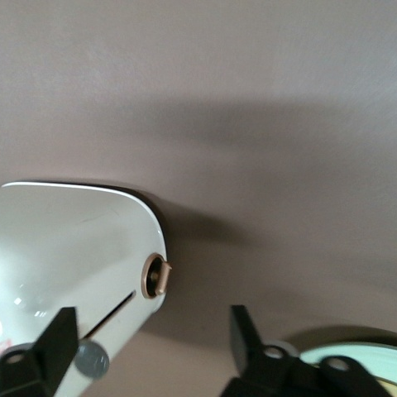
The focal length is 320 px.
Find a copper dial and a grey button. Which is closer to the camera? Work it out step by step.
Copper dial: at (157, 275), depth ≈ 28.2 cm
Grey button: at (91, 361), depth ≈ 18.3 cm
Compare the depths: 18.3 < 28.2
Closer to the camera: grey button
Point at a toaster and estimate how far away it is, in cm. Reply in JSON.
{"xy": [49, 249], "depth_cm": 20.6}
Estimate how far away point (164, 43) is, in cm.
27.0
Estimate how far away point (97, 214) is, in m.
0.261
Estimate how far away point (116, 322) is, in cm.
23.2
